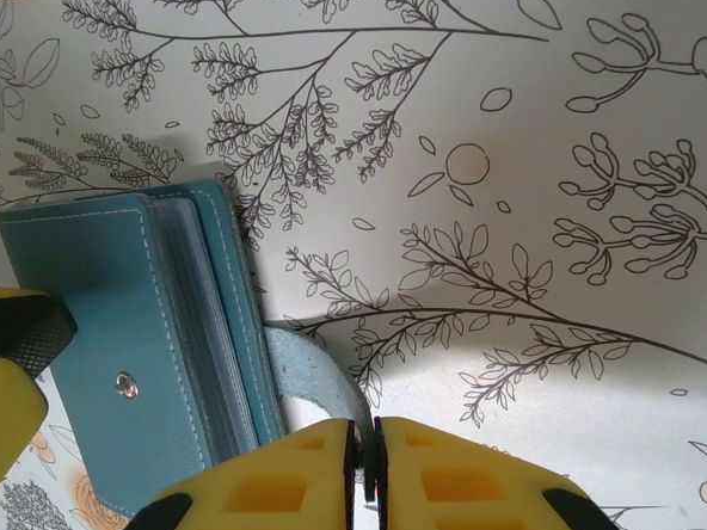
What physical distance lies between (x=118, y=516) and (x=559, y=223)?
0.205m

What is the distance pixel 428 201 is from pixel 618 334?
0.049 m

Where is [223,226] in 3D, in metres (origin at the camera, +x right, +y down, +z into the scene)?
(-0.032, -0.010, 0.117)

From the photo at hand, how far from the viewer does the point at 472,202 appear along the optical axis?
10.0 centimetres

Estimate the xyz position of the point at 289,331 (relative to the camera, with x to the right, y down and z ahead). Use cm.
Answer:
(-1.7, 1.8, 12.8)

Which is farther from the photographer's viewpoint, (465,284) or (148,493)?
(148,493)

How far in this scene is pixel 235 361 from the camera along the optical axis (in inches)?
4.86

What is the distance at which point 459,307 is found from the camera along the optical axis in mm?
109

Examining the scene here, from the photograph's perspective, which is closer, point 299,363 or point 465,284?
point 465,284

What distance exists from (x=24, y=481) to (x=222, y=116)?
20.8 centimetres

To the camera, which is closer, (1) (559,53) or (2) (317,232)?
(1) (559,53)

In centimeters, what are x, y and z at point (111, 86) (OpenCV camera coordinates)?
(-6.6, -4.9, 12.7)

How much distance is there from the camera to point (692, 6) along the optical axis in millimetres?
76

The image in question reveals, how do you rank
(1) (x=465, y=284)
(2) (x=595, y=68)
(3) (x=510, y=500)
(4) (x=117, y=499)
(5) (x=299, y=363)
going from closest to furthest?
(3) (x=510, y=500) → (2) (x=595, y=68) → (1) (x=465, y=284) → (5) (x=299, y=363) → (4) (x=117, y=499)

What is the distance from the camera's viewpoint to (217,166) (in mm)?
122

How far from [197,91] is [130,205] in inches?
1.31

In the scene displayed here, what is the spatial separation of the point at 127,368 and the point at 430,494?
3.74 inches

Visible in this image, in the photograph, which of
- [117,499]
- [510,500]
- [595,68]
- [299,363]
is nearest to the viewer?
[510,500]

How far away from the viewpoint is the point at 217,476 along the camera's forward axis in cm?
6.9

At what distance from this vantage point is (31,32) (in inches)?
5.18

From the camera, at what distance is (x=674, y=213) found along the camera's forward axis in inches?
3.40

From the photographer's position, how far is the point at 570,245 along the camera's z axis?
0.095 meters

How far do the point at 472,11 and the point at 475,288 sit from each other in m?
0.057
